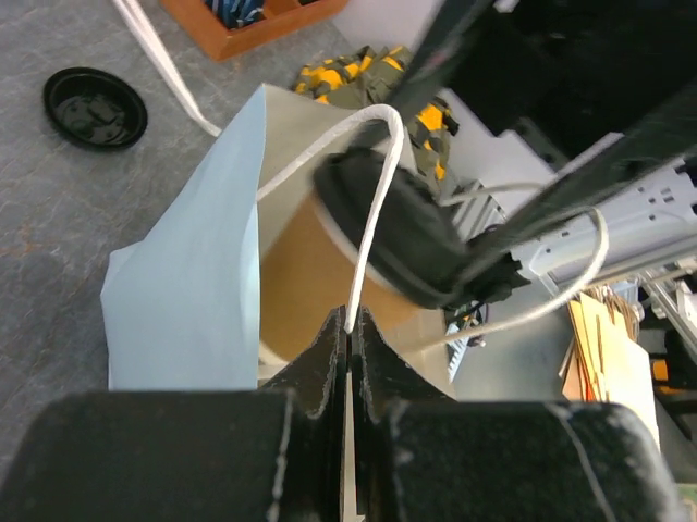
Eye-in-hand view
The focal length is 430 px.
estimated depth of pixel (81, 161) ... 409 millimetres
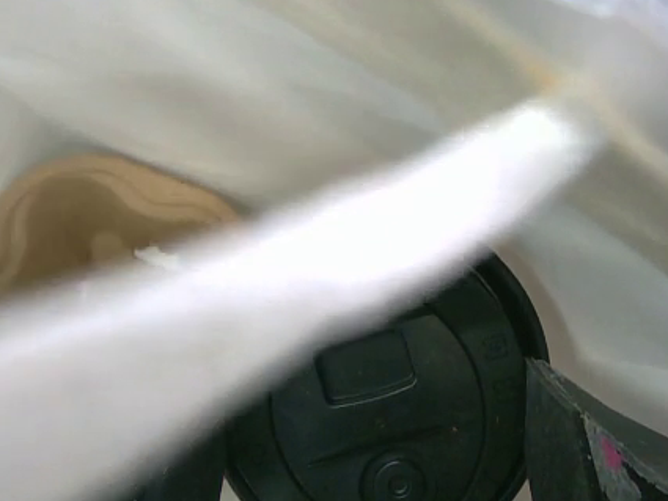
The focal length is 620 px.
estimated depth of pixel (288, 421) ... 140 millimetres
